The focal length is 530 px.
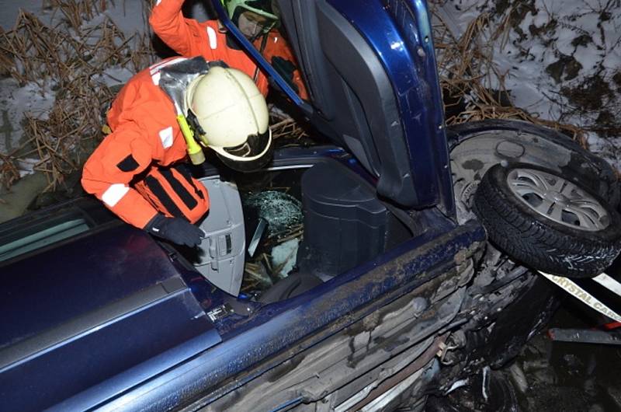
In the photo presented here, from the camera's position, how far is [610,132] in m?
4.79

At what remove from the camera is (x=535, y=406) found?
3.29 m

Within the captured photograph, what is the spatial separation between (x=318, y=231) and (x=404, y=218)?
0.67 metres

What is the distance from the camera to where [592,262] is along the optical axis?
225cm

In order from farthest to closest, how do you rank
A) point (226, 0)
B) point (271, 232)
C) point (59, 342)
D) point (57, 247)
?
point (271, 232), point (226, 0), point (57, 247), point (59, 342)

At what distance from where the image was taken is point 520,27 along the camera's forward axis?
5340 mm

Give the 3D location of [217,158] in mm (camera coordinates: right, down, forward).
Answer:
(-533, -270, 3064)

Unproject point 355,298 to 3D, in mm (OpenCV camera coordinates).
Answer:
(172, 351, 2018)

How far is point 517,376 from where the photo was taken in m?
3.44

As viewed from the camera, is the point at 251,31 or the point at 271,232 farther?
the point at 271,232

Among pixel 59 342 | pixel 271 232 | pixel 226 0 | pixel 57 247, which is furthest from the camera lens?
pixel 271 232

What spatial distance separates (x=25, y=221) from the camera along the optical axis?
95.3 inches

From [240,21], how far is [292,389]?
1.72 m

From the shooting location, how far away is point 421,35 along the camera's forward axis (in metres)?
1.83

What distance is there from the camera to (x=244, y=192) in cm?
312

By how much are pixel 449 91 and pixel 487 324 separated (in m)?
3.24

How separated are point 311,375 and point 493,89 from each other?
13.9 feet

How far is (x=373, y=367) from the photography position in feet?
6.91

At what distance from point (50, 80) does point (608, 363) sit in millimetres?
5193

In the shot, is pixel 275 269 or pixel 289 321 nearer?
pixel 289 321

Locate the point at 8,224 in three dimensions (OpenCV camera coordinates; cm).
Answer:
(-138, 8, 243)

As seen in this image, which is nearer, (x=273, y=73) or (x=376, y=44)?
(x=376, y=44)

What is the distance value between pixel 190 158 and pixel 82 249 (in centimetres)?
67
